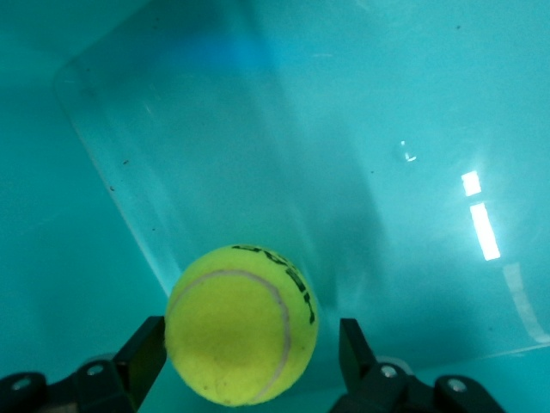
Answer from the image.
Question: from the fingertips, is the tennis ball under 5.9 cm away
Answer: Yes.

